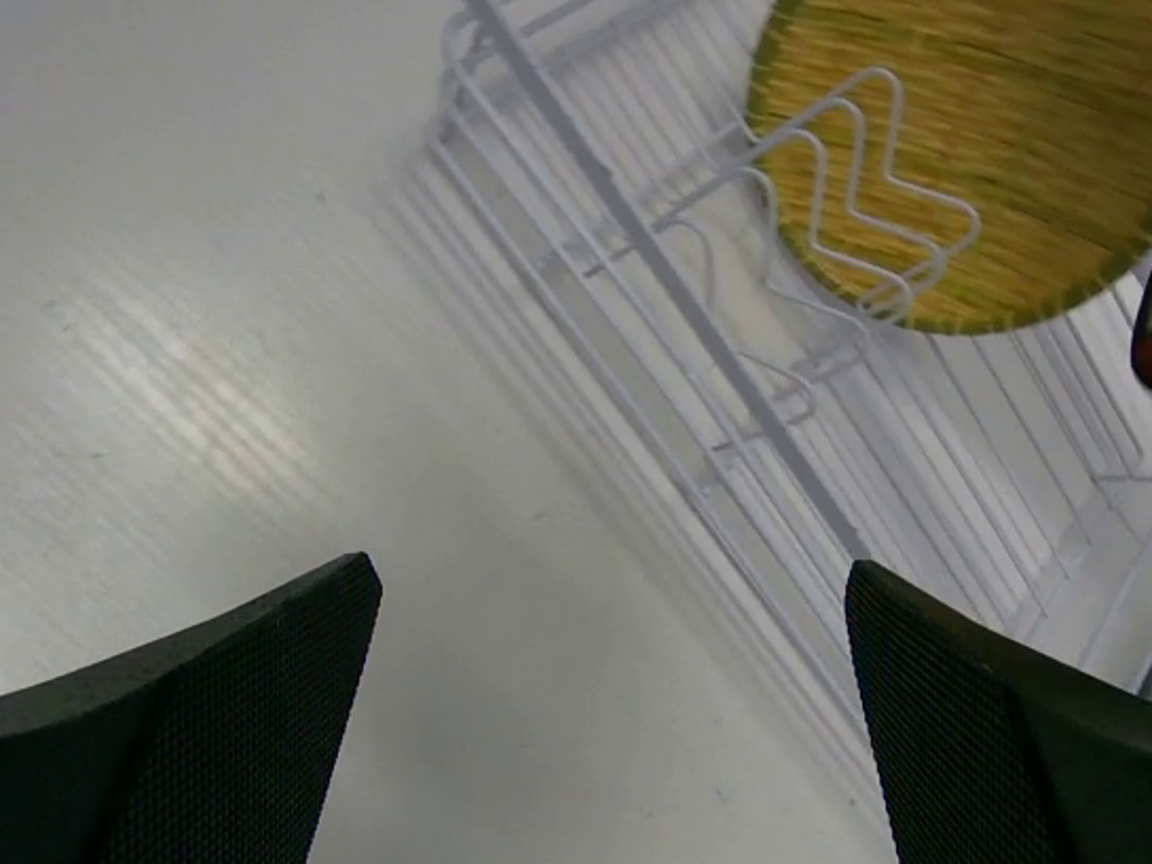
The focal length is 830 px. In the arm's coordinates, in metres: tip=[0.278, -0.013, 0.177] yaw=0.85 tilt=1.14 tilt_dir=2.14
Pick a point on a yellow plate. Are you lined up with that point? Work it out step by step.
Yellow plate: at (981, 132)
Going straight down, the gripper lands at: (385, 595)
Gap right in the image ≈ 0.194 m
Gap up in the image ≈ 0.184 m
Image right, in the arm's axes = (cos(yaw), sin(yaw)) = (cos(0.85), sin(0.85)) = (0.660, 0.751)
Image up, in the arm's axes = (-sin(yaw), cos(yaw)) = (-0.751, 0.660)
Move = gap right * image right + gap up * image up = 0.194 * (0.660, 0.751) + 0.184 * (-0.751, 0.660) = (-0.010, 0.267) m
Target = tip + move = (0.278, -0.013) + (-0.010, 0.267) = (0.268, 0.254) m
Distance to move = sqrt((-0.010)^2 + 0.267^2) = 0.267 m
Lined up (within 0.02 m)? 0.267 >= 0.02, so no
